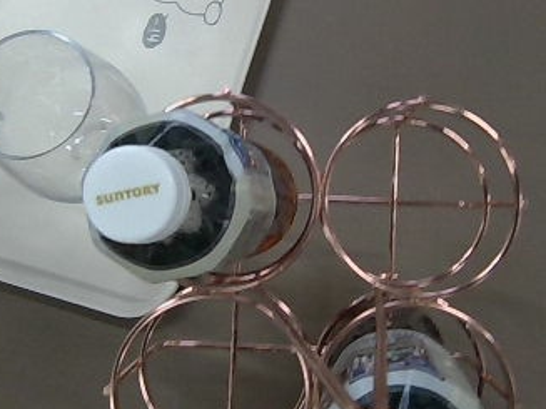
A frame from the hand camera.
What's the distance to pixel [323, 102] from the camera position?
Somewhere near 54.6 centimeters.

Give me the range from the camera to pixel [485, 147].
Looks like 52.4 centimeters.

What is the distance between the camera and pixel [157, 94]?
Close to 56.3 centimeters.

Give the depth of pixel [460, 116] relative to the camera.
It's about 52.5 centimeters away.

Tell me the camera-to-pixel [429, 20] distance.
54.8 centimeters.

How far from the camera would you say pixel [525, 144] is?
I'd estimate 52.0 centimeters.

